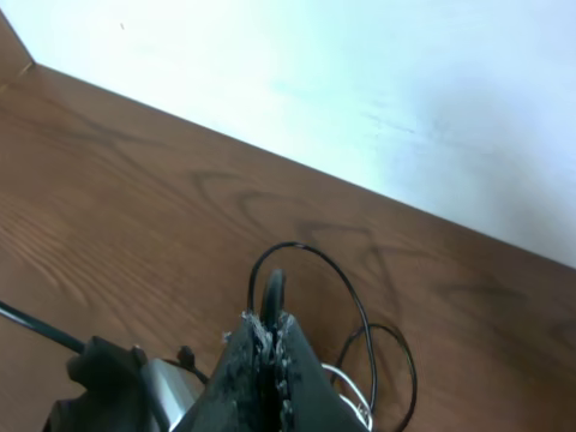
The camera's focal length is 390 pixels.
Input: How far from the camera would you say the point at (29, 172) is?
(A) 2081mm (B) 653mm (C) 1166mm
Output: (B) 653mm
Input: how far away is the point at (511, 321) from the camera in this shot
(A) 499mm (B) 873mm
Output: (A) 499mm
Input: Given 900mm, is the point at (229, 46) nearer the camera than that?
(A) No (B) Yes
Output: (B) Yes
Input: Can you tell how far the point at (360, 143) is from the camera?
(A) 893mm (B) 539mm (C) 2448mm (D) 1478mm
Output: (B) 539mm
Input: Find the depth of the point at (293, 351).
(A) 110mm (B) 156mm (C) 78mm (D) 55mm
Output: (C) 78mm
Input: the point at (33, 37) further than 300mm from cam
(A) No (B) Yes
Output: (B) Yes
